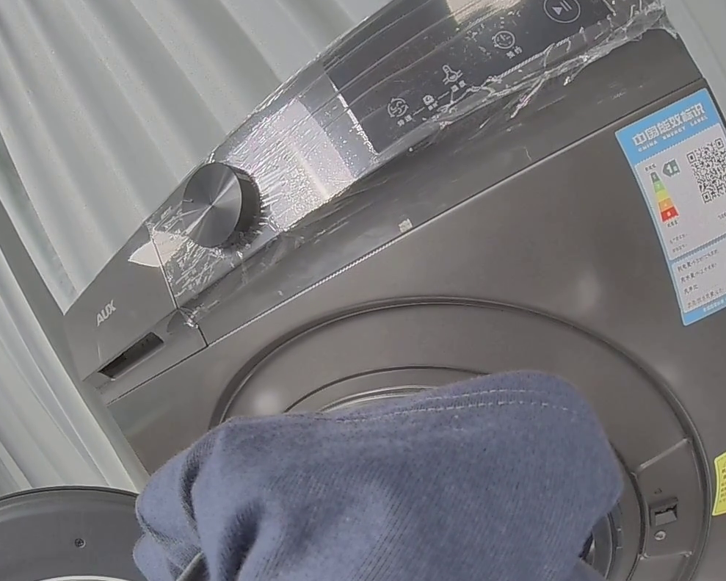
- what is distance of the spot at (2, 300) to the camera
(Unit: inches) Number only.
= 42.5
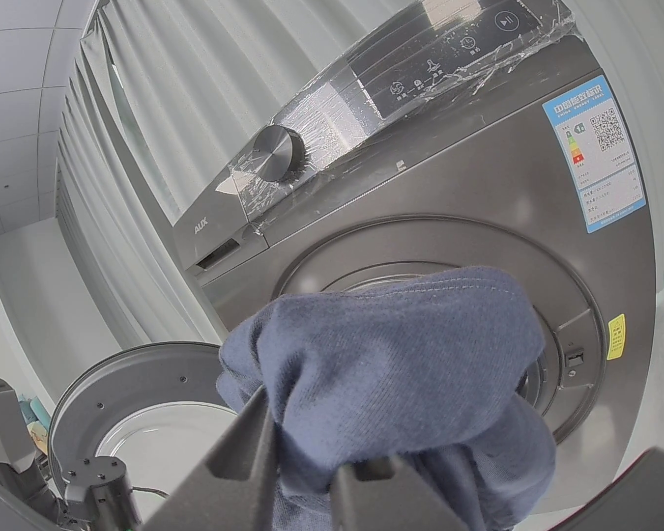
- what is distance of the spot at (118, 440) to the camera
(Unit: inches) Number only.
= 9.6
